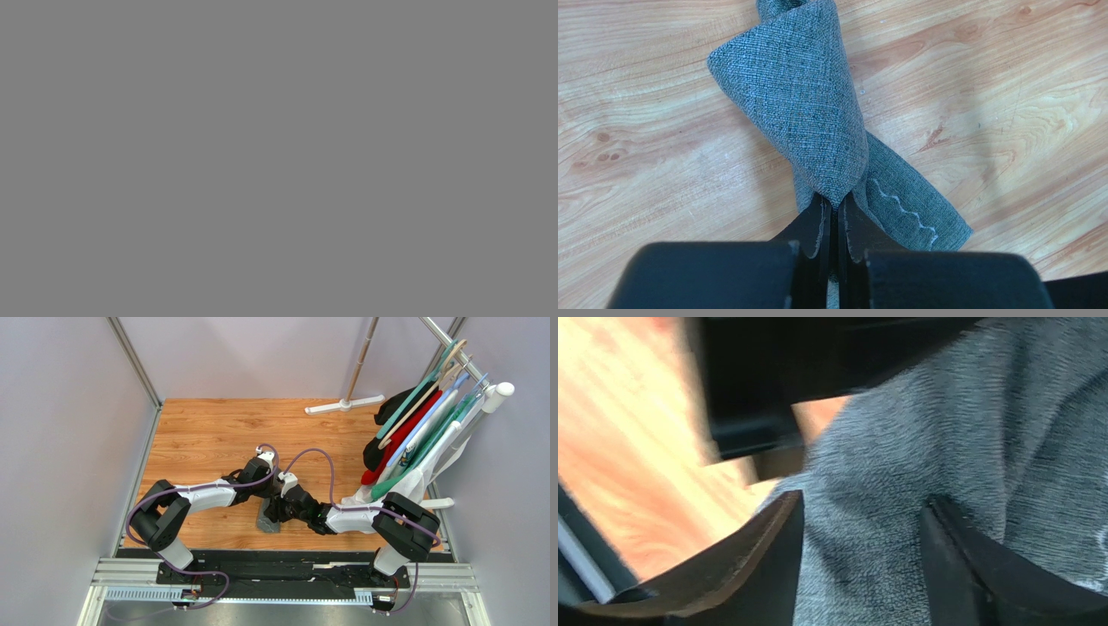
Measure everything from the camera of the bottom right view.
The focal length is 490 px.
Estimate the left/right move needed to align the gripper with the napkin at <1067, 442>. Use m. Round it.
0.06 m to the right.
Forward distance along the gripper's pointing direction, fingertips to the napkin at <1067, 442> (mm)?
16 mm.
